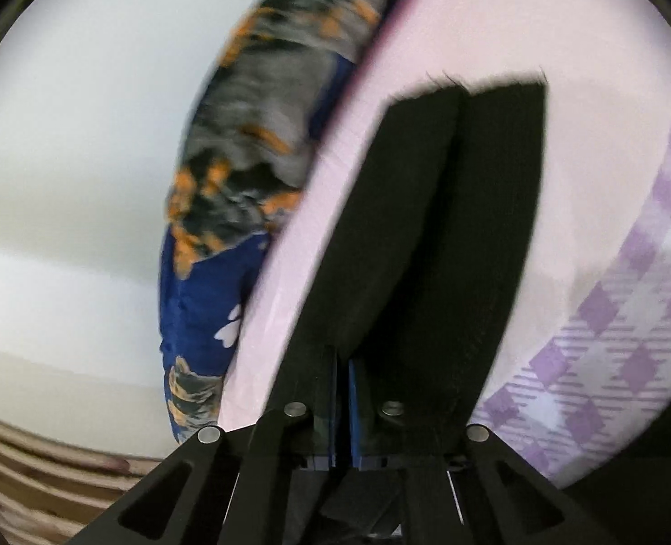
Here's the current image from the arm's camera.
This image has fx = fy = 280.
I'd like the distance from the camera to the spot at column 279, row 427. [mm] 69mm
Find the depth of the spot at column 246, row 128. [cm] 20.8cm
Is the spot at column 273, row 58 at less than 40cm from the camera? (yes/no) yes
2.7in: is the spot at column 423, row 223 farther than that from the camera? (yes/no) yes
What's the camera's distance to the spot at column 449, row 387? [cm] 9.7cm
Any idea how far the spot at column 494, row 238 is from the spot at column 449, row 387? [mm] 61mm
